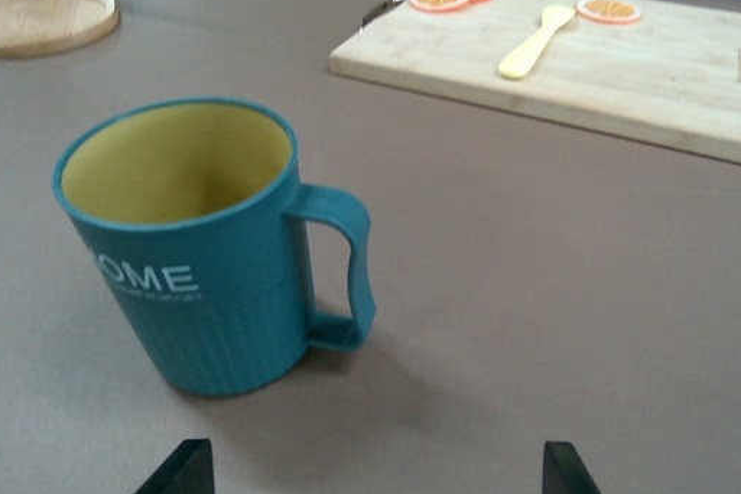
**If someone blew on the cup from the side facing the middle of the photo, which way would it drift in the image, right or left?**
left

**Cutting the print down the middle and keeping only the left piece, would you still have most of the cup?**
yes

